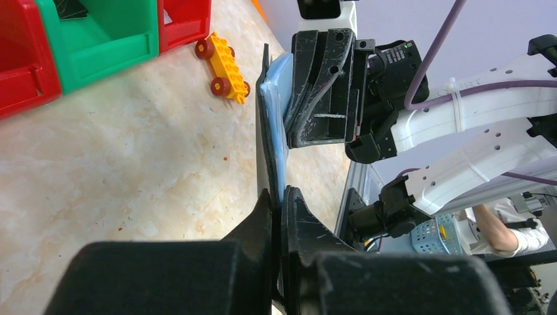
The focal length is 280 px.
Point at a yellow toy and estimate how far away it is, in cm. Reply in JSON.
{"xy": [230, 88], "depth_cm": 41.3}
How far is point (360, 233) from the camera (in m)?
0.555
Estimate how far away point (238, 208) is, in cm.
36.2
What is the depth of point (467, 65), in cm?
64.6
